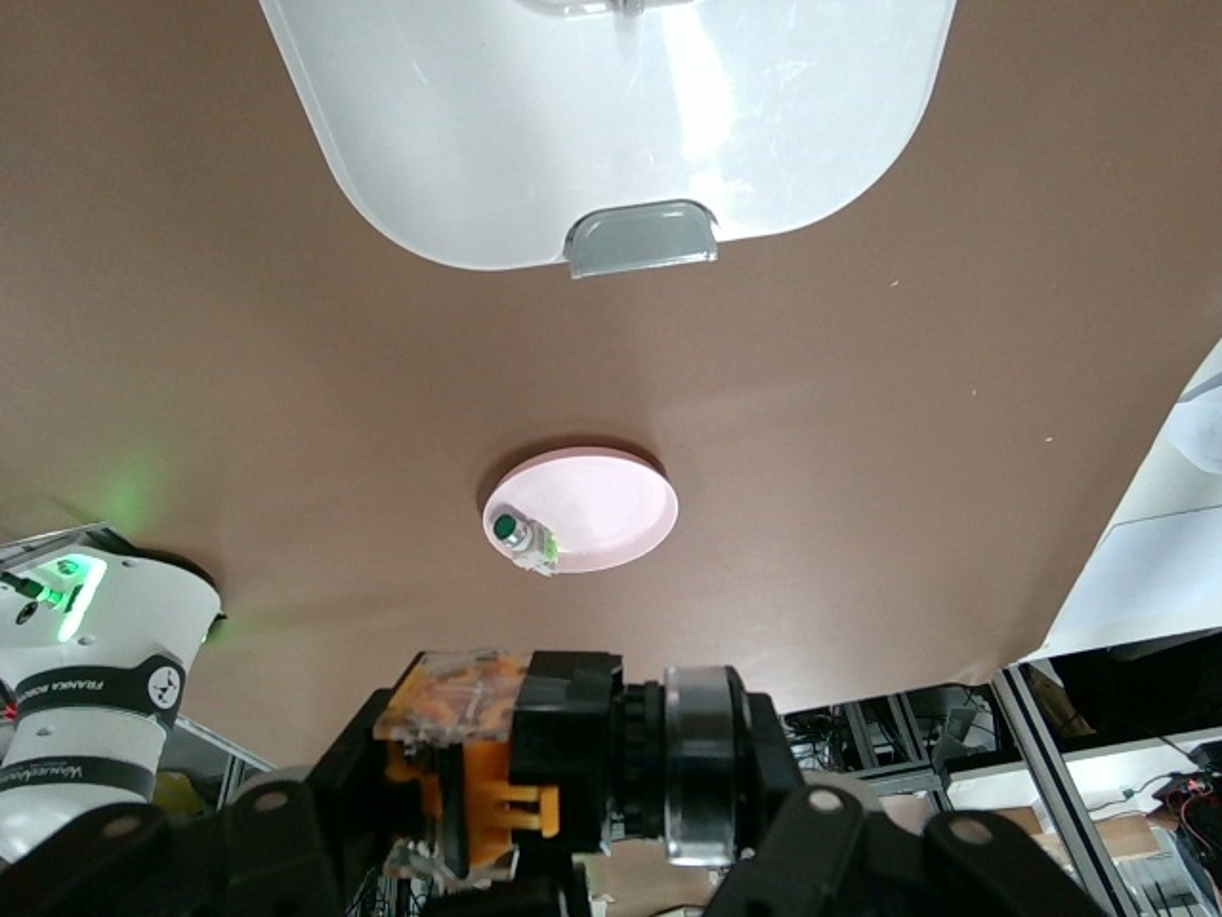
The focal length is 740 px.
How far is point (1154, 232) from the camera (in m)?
0.538
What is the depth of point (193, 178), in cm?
42.9
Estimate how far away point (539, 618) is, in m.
0.874
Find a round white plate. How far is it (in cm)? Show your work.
Pixel: (604, 501)
Edge pixels: (484, 510), (676, 510)
Apparent size = 676 - 484 = 192 px
Actual size ≈ 18.2 cm
Depth = focal length × actual size / apparent size = 740 × 18.2 / 192 = 70.1 cm
